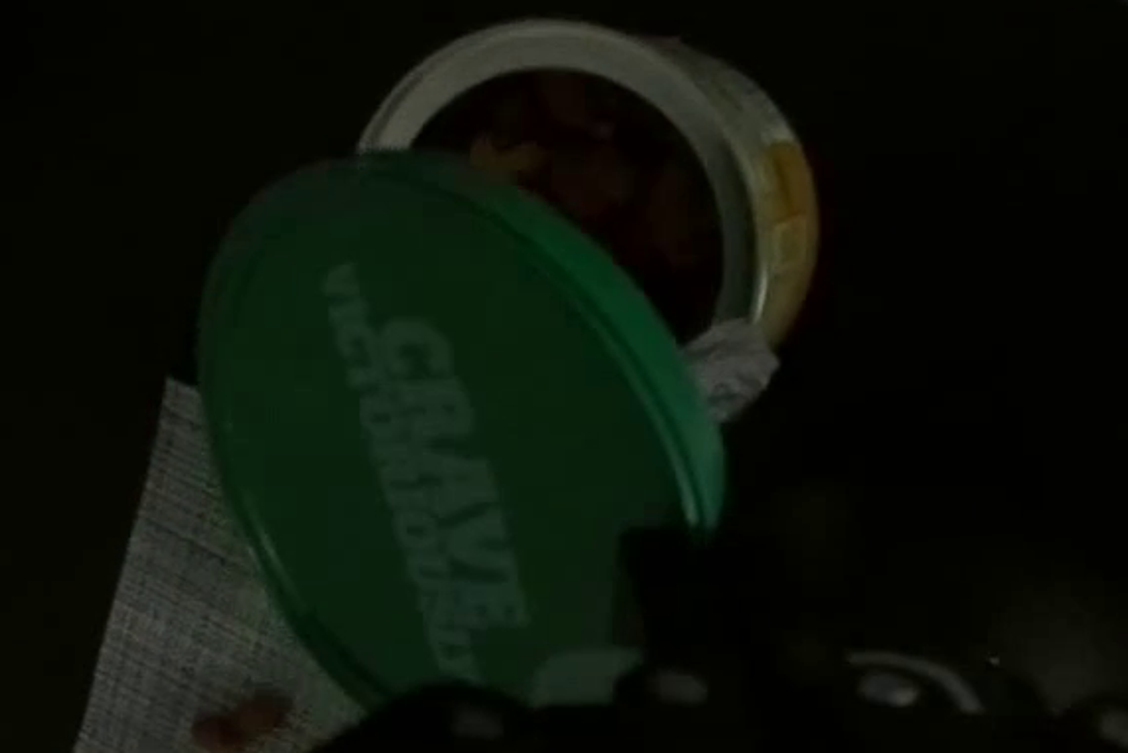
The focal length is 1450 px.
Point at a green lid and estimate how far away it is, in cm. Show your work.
Location: (453, 404)
Edges: (325, 165), (572, 671)
Size in pixels = √((572 - 325)² + (671 - 165)²) = 563 px
True size ≈ 6.9 cm
Depth = focal length · true size / size in pixels = 1450 · 6.9 / 563 = 17.8 cm
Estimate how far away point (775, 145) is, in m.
0.284
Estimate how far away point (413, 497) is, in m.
0.189
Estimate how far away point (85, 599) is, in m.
0.422
